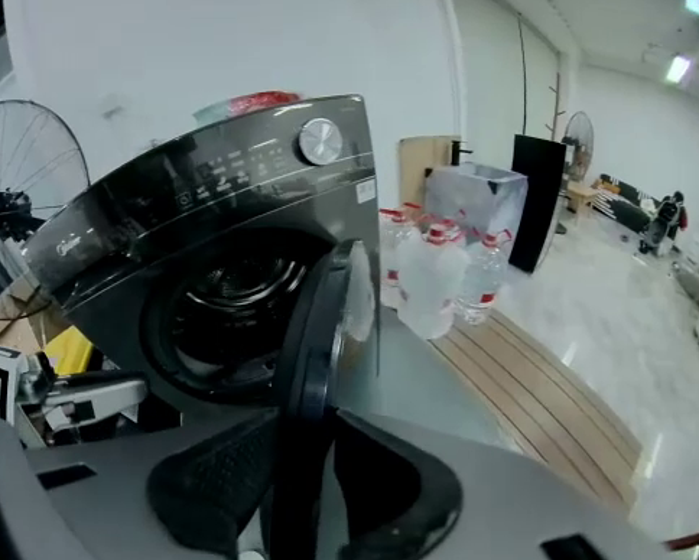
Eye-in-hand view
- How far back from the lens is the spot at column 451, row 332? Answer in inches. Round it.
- 45 inches
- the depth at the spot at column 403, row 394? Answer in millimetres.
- 811 millimetres
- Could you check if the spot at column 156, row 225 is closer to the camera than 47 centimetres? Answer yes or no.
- yes
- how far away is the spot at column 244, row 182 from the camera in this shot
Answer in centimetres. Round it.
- 26 centimetres
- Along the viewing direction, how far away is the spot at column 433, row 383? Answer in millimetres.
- 862 millimetres
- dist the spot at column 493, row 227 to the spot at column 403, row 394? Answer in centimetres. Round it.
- 108 centimetres
